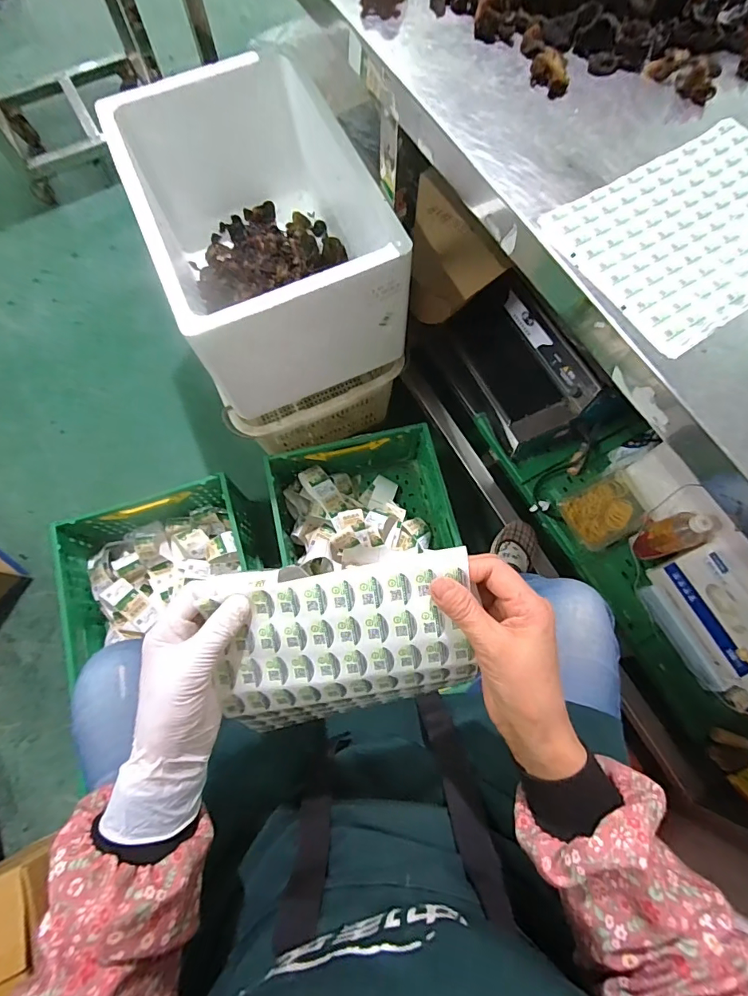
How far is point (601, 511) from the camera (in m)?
0.95
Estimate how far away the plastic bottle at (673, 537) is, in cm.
87.4
